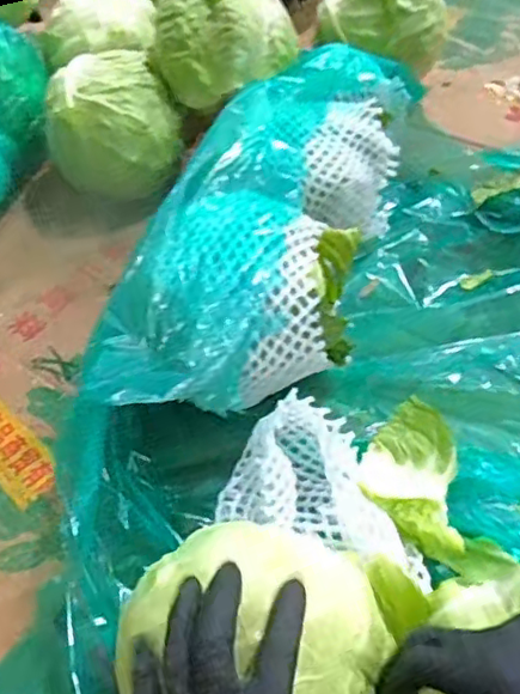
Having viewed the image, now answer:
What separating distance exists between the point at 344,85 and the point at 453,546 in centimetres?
42.6

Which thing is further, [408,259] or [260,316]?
[408,259]

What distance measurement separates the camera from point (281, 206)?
549 millimetres

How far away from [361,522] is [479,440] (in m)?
0.147

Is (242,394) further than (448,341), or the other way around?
(448,341)

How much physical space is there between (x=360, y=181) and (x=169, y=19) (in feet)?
0.817

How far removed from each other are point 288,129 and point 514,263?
0.839 feet

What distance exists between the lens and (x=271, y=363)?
514mm

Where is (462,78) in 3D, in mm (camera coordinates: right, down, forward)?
(255, -340, 894)

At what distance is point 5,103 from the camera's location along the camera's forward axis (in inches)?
28.32

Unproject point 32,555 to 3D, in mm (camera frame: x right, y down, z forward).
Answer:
(-173, 159, 523)

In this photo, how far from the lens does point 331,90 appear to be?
65.4cm

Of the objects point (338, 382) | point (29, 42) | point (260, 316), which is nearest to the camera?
point (260, 316)

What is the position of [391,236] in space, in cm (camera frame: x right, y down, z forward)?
(13.1, -11.0, 69.9)

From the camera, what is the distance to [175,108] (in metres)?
0.715

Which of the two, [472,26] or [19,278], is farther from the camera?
[472,26]

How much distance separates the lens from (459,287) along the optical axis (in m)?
0.676

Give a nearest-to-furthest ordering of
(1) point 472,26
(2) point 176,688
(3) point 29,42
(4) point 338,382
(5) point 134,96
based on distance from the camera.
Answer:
(2) point 176,688 → (4) point 338,382 → (5) point 134,96 → (3) point 29,42 → (1) point 472,26

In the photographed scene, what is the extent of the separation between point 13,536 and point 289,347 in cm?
25.8

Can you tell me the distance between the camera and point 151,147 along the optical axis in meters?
0.698

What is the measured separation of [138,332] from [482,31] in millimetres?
740

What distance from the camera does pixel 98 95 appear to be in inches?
26.35

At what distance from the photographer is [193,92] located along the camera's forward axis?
2.278 feet
